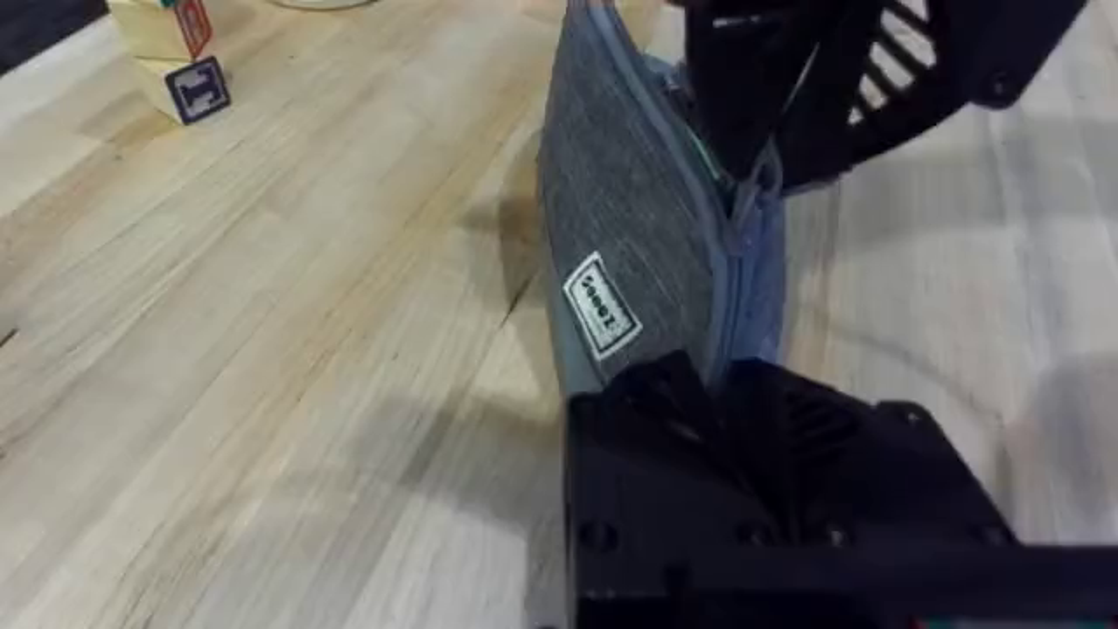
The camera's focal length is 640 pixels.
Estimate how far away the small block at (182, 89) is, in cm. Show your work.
Real size ≈ 3.1 cm
Edges: (182, 62), (183, 123)
Apparent size = √((183 − 182)² + (123 − 62)²) = 61 px
Depth = focal length × real size ÷ apparent size = 640 × 3.1 ÷ 61 = 32.5 cm
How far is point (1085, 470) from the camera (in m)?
0.257
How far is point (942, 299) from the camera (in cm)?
30.9
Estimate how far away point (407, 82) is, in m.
0.378
